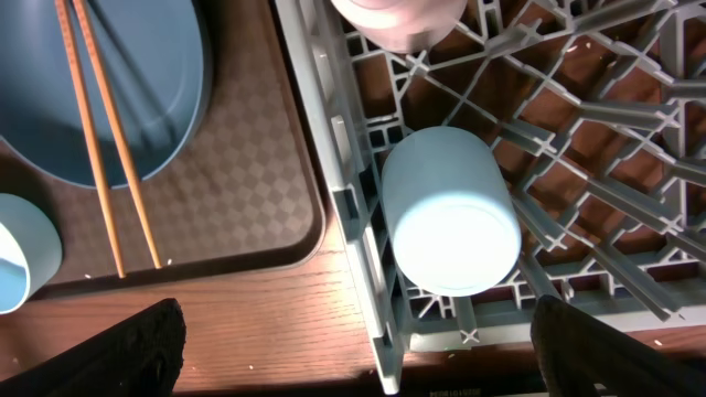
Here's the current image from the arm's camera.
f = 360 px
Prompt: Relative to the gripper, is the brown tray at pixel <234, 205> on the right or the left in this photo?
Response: left

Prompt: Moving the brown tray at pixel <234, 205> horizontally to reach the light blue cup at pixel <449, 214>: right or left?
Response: right

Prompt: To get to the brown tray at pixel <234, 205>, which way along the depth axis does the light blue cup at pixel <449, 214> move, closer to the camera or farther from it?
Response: farther

